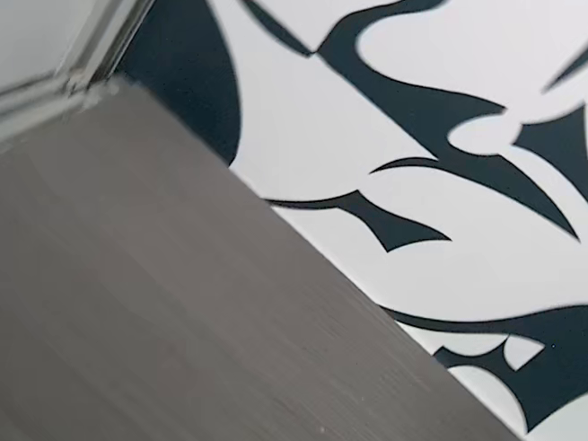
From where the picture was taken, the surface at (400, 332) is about 553 mm away.
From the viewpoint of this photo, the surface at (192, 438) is 357 mm away.
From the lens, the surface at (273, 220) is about 542 mm away.
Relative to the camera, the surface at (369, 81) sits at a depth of 514 mm.
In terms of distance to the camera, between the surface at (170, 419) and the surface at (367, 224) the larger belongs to the surface at (367, 224).
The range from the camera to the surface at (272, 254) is 511 mm.
